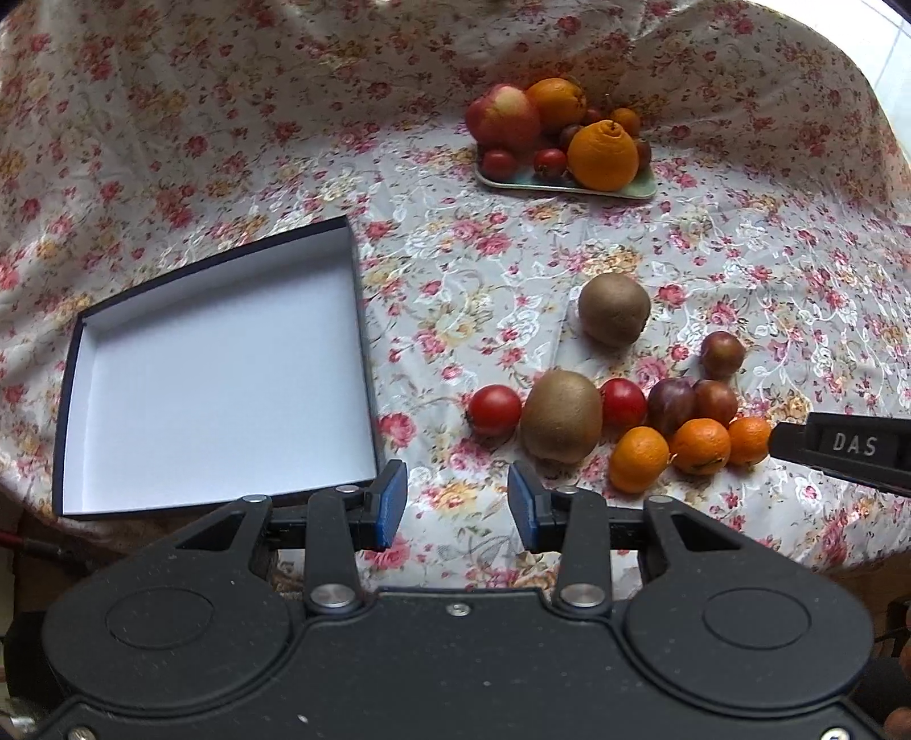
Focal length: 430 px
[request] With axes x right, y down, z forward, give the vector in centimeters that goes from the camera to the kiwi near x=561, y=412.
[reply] 6.0, 2.5, 24.8
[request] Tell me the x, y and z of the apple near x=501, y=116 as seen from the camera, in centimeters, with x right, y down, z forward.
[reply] 3.8, -23.5, 34.3
